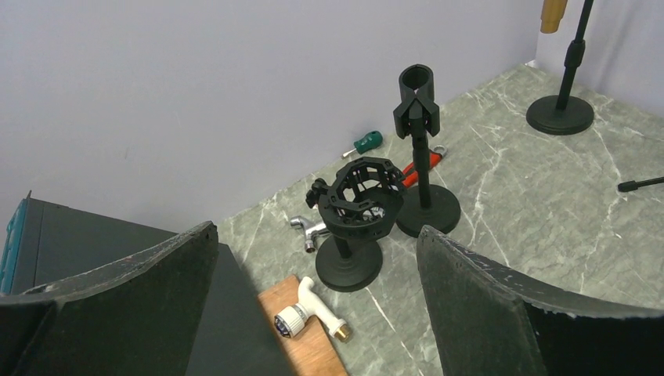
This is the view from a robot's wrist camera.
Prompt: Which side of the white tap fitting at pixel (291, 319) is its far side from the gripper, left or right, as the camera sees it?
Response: left

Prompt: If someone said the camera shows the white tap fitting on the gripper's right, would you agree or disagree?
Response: disagree

